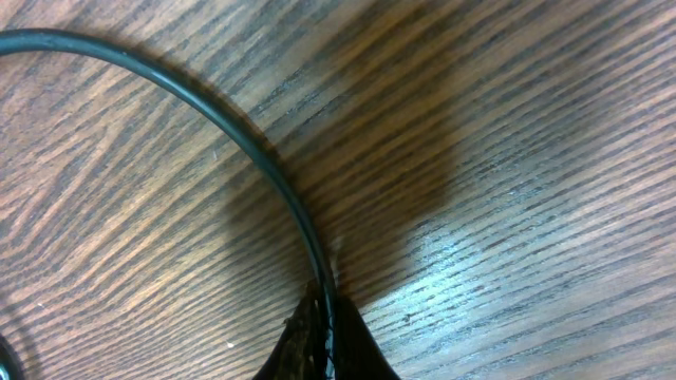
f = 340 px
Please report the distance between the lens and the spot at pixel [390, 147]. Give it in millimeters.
around 74 millimeters
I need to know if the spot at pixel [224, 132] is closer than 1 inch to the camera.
no
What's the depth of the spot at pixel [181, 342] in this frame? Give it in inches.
around 4.3 inches
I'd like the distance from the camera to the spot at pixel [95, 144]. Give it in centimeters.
around 8.2 centimeters
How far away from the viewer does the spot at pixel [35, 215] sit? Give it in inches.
around 3.7 inches
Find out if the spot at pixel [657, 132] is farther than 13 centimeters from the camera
no
